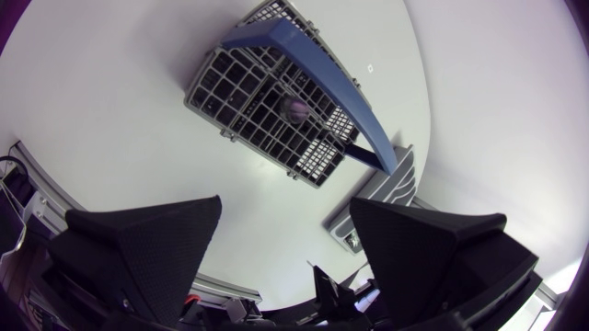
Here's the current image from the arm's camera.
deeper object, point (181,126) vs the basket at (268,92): point (181,126)
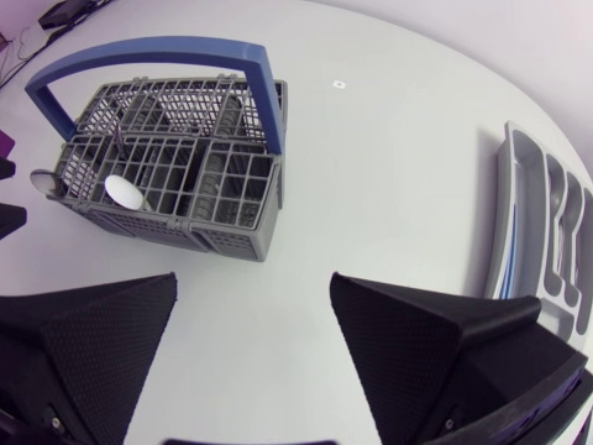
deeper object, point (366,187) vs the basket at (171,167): point (366,187)
